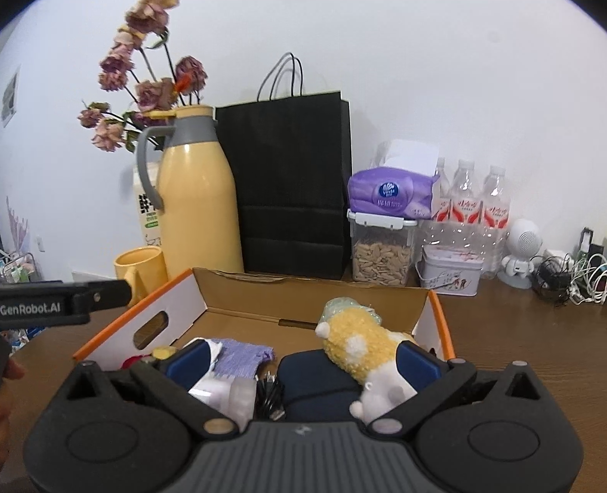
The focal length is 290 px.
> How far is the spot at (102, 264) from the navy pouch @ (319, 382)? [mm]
1032 millimetres.
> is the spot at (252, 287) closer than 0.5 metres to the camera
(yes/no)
Yes.
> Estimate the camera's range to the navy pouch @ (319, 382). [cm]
23.4 centimetres.
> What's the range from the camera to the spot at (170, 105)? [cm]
43.8 centimetres.
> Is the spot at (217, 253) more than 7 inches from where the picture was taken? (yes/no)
Yes.
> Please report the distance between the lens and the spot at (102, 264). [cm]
90.0 centimetres.
